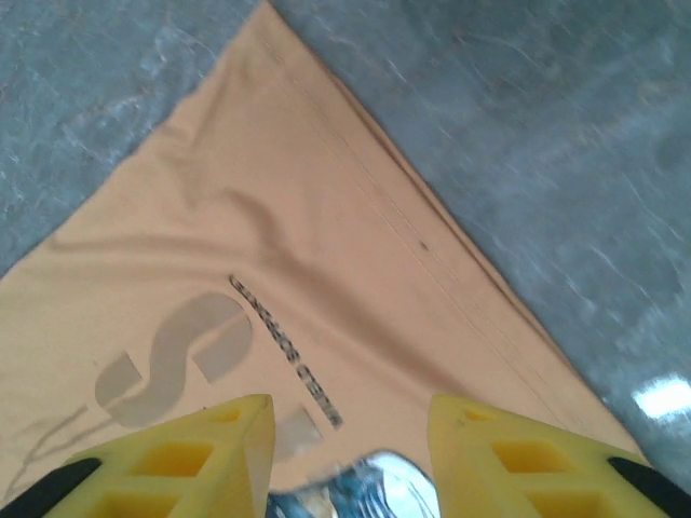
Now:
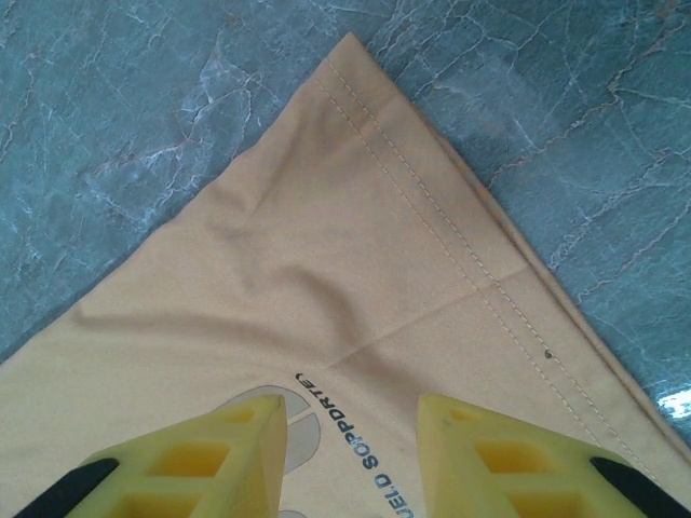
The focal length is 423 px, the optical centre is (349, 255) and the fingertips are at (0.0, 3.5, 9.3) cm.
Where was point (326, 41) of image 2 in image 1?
[248, 8]
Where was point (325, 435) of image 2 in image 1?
[256, 335]
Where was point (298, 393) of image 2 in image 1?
[233, 298]
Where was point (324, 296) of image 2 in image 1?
[251, 212]
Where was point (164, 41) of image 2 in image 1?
[127, 13]
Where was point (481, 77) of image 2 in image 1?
[363, 29]
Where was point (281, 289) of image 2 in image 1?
[217, 208]
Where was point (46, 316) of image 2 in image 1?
[27, 249]
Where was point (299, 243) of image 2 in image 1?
[231, 168]
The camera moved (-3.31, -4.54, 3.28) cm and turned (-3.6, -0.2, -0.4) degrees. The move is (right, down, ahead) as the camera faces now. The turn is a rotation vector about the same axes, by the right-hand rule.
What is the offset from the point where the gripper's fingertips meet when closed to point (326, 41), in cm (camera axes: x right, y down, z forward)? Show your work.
Match in image 1: (248, 8)
Lens distortion: small
Without the rotation = (248, 8) rotated by (3.6, 0.2, 0.4) degrees = (247, -30)
Shift in x = 247 - 326 = -79 px
Pixels from centre = 247 - 349 = -102 px
Depth = (focal length * move right - pixels from centre * move ahead) / shift = (423 * (-3.31) - (-102) * 3.28) / (-79) = (-1400.13 - (-334.56)) / (-79) = -1065.57 / (-79) = 13.5 cm
Right of the camera = (x - centre x) * depth / focal length = (326 - 349) * 13.5 / 423 = -0.7 cm
Down from the camera = (y - centre y) * depth / focal length = (41 - 255) * 13.5 / 423 = -6.8 cm
From the fingertips = (right, down, depth) - fingertips = (-0.7, -6.8, 13.5) - (0.0, 3.5, 9.3) = (-0.7, -10.3, 4.2) cm
Would the fingertips close on that exact spot? no
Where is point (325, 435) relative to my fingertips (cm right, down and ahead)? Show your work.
Match in image 1: (256, 335)
Lens distortion: small
Without the rotation = (256, 335) rotated by (3.6, 0.2, 0.4) degrees = (258, 307)
Shift in y = 307 - 435 = -128 px
Pixels from centre = 307 - 255 = 52 px
Depth = (focal length * move down - pixels from centre * move ahead) / shift = (423 * (-4.54) - 52 * 3.28) / (-128) = (-1920.42 - 170.56) / (-128) = -2090.98 / (-128) = 16.3 cm
Right of the camera = (x - centre x) * depth / focal length = (325 - 349) * 16.3 / 423 = -0.9 cm
Down from the camera = (y - centre y) * depth / focal length = (435 - 255) * 16.3 / 423 = 6.9 cm
From the fingertips = (right, down, depth) - fingertips = (-0.9, 6.9, 16.3) - (0.0, 3.5, 9.3) = (-0.9, 3.4, 7.0) cm
Would the fingertips close on that exact spot? no
